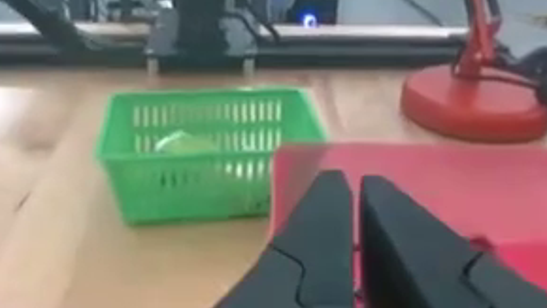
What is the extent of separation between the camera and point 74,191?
46.0 cm

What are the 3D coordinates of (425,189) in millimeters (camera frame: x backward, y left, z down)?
(-398, -100, 23)

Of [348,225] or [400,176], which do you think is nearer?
[348,225]

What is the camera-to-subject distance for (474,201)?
40.0cm

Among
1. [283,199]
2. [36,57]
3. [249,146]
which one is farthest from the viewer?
[36,57]

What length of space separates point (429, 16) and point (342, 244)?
3.808 meters

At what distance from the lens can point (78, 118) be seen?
578mm

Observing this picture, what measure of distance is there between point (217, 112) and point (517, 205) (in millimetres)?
240

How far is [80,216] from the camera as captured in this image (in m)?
0.432

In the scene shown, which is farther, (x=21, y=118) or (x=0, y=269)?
(x=21, y=118)

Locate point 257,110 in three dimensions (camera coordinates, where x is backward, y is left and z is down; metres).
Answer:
(-0.504, 0.012, -0.036)

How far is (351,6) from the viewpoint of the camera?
3.726m

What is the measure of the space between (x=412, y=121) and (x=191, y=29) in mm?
275

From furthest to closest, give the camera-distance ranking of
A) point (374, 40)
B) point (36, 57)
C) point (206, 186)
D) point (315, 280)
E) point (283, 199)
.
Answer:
point (374, 40) > point (36, 57) > point (206, 186) > point (283, 199) > point (315, 280)

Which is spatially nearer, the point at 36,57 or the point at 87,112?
the point at 87,112

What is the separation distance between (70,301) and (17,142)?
0.224 m

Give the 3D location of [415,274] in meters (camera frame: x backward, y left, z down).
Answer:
(-0.075, -0.018, 0.015)

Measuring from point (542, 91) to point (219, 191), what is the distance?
346mm

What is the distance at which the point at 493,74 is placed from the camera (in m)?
0.626

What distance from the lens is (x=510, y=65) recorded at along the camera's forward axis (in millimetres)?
674

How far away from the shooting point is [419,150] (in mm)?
390

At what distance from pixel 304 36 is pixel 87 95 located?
280mm

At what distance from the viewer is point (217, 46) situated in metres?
0.699
